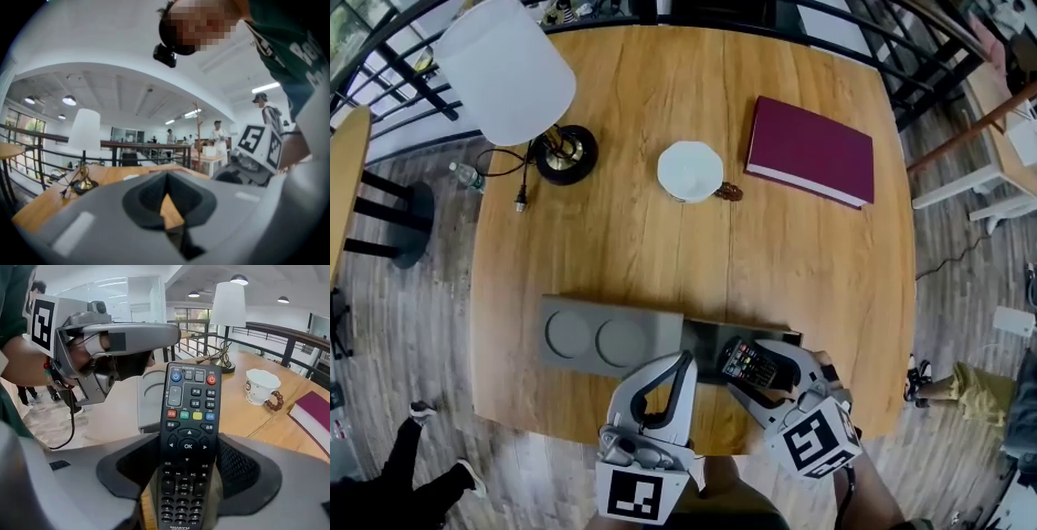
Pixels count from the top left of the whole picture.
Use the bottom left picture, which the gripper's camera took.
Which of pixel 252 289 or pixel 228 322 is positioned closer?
pixel 228 322

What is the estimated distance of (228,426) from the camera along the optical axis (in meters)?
0.26

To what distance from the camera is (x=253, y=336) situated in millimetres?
4714

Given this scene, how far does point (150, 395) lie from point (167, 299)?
6.71 metres

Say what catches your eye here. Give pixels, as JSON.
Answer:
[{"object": "remote control", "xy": [187, 448]}]

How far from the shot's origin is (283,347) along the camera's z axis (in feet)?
10.74

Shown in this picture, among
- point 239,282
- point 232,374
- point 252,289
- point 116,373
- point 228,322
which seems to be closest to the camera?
point 116,373

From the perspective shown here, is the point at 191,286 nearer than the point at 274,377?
No

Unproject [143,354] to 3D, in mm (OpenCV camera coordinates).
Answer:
(-35, -66, 164)

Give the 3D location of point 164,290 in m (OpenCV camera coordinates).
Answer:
(-0.185, -3.143, 2.384)

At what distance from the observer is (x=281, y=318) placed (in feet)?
9.03

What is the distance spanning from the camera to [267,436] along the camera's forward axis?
0.20m

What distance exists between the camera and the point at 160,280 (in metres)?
2.19

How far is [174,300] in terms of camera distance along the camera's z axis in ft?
15.30

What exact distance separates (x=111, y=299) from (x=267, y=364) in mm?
3913

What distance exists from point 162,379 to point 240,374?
0.37 metres

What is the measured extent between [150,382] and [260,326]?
1.10 metres

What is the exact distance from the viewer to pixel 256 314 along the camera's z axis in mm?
3900
